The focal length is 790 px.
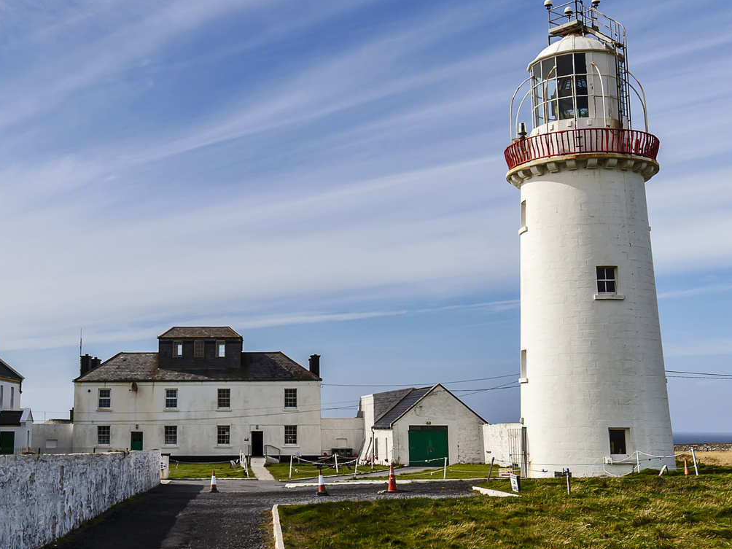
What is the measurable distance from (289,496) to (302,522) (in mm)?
7164

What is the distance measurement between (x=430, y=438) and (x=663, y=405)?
1759 centimetres

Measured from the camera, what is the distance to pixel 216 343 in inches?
1911

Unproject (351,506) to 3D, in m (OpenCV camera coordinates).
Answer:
(-0.38, 5.66, 19.63)

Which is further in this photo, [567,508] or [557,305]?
[557,305]

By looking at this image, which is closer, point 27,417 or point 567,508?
point 567,508

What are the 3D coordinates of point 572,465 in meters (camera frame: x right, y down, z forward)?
(5.99, 5.55, 23.76)

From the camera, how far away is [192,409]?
46.9 meters

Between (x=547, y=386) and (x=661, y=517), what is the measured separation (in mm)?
8710

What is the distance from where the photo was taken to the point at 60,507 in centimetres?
1465

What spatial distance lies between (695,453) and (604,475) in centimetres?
2496

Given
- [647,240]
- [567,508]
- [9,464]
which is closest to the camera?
[9,464]

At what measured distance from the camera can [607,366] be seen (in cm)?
2376

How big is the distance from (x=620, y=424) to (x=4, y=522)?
1764cm

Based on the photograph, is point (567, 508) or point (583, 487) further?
point (583, 487)

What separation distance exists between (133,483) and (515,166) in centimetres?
1550

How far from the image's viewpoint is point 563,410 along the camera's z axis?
78.8ft

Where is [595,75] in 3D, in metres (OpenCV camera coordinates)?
(7.23, -6.30, 25.48)

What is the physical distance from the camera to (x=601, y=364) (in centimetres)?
2378

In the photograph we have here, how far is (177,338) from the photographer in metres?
48.3

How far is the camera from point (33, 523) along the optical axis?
1279 centimetres

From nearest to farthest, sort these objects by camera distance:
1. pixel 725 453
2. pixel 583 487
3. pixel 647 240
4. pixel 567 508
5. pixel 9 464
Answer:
pixel 9 464 < pixel 567 508 < pixel 583 487 < pixel 647 240 < pixel 725 453

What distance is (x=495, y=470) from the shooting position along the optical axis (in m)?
31.4
